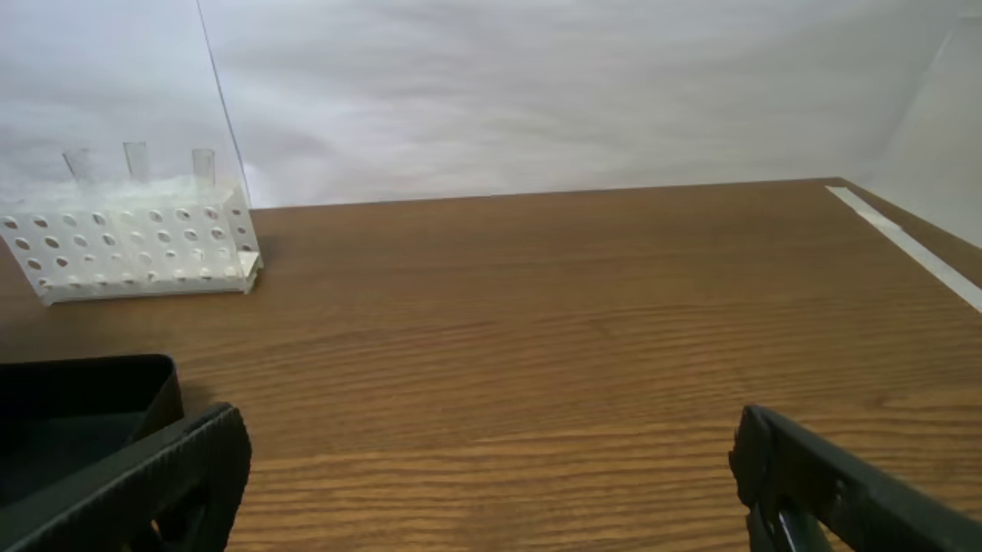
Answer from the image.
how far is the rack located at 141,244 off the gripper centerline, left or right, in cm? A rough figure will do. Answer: Left by 32 cm.
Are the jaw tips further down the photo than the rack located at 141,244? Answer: Yes.
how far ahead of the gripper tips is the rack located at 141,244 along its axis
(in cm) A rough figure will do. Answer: About 28 cm.
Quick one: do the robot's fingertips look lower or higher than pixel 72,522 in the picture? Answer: Higher.
